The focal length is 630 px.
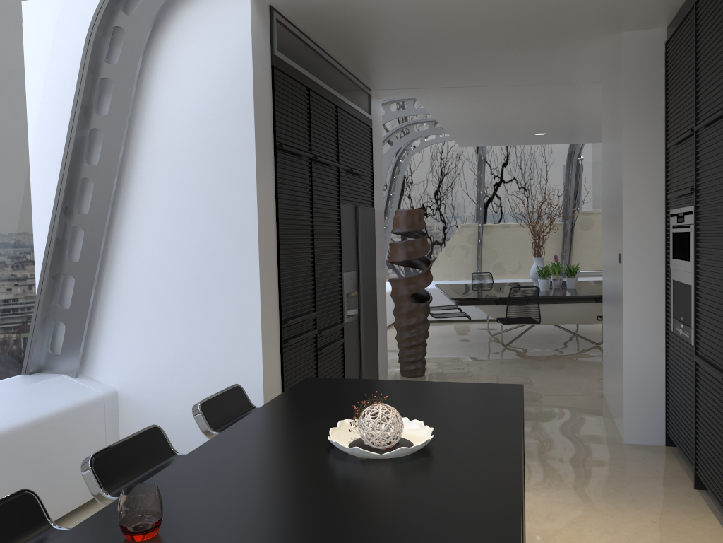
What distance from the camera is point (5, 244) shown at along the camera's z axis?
342 cm

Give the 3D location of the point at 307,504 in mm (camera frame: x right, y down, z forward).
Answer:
(-133, 575, 1546)

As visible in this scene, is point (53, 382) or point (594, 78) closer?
point (53, 382)

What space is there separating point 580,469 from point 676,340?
3.46 feet

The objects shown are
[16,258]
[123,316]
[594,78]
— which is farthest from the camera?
[594,78]

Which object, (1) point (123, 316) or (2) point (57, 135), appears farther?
(1) point (123, 316)

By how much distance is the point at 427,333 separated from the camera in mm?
6859

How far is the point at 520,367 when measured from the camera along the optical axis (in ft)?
23.6

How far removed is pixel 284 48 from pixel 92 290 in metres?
2.16

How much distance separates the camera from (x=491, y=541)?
1333 mm

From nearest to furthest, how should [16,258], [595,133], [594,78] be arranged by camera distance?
1. [16,258]
2. [594,78]
3. [595,133]

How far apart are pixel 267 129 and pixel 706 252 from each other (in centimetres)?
254

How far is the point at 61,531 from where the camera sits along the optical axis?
1686 millimetres

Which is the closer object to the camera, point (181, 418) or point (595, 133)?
point (181, 418)

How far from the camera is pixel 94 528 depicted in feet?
4.74

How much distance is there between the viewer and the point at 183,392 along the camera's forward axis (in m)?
3.71

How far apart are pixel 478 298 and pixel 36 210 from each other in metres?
5.37

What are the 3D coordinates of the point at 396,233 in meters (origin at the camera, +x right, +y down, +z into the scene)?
(0.39, -0.42, 6.99)

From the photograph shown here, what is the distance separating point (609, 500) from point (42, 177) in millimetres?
3687

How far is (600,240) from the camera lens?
11.3m

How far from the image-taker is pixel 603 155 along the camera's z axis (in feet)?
18.7

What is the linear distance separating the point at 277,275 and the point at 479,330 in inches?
271

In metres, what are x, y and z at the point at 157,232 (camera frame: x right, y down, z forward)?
(-1.21, -0.23, 3.70)
